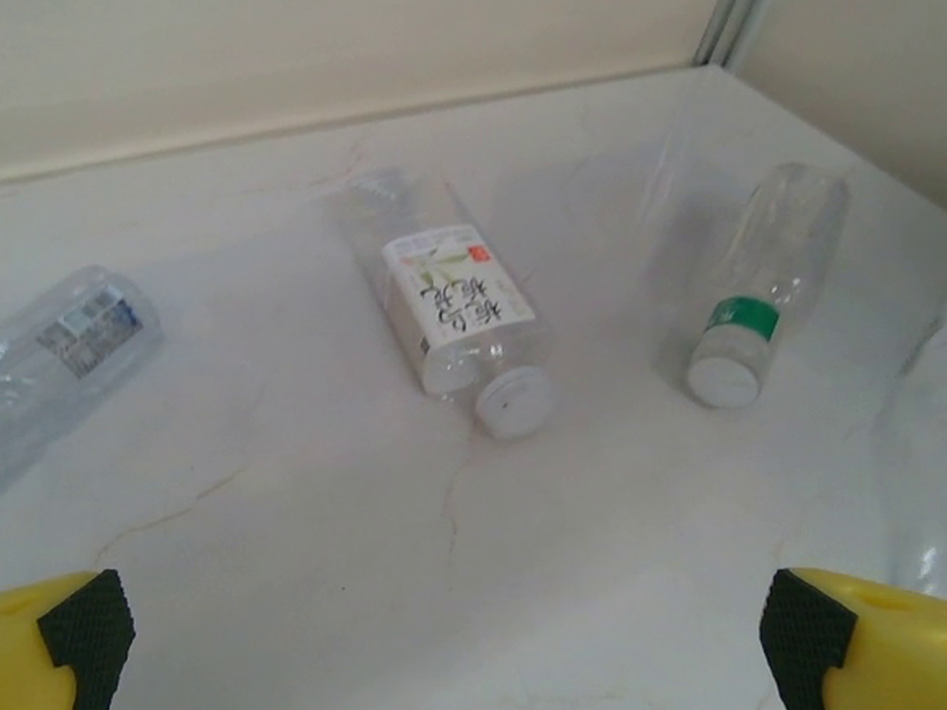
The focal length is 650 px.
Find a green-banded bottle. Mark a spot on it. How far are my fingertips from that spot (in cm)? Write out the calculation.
Where the fingertips would meet: pixel (441, 603), depth ≈ 9.4 cm
Green-banded bottle: pixel (745, 292), depth ≈ 37.9 cm
Ahead = object depth − fingertip depth = 37.9 − 9.4 = 28.5 cm
Right of the fingertips ≈ 18.4 cm
Down from the fingertips ≈ -7.7 cm
Straight-line distance = √(ahead² + right² + down²) = √(28.5² + 18.4² + (-7.7)²) = 34.8 cm
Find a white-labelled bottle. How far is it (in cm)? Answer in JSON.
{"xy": [462, 308], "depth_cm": 33.9}
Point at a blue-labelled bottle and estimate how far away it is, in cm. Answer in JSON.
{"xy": [22, 383], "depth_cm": 27.7}
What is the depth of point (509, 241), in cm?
45.9
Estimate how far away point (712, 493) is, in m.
0.34
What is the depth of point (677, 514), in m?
0.33
